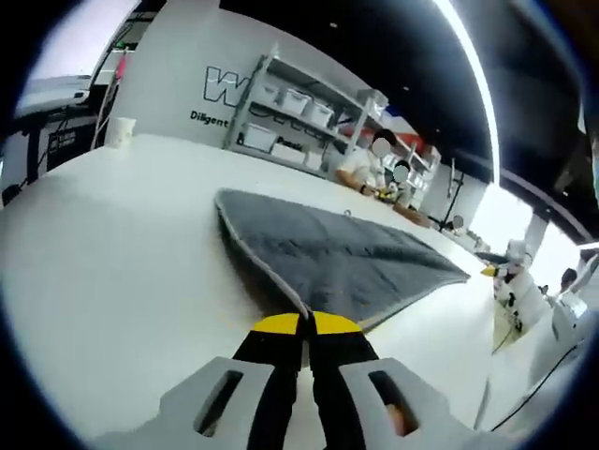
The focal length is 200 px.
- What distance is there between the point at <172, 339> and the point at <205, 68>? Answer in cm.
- About 280.7 centimeters
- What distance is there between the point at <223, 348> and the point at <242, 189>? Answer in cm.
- About 34.9 centimeters
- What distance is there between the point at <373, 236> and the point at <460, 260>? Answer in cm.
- About 69.7 centimeters
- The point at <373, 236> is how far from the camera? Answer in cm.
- About 44.0 centimeters
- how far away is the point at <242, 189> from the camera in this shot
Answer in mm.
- About 403 millimeters
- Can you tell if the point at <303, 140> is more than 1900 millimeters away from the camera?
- Yes
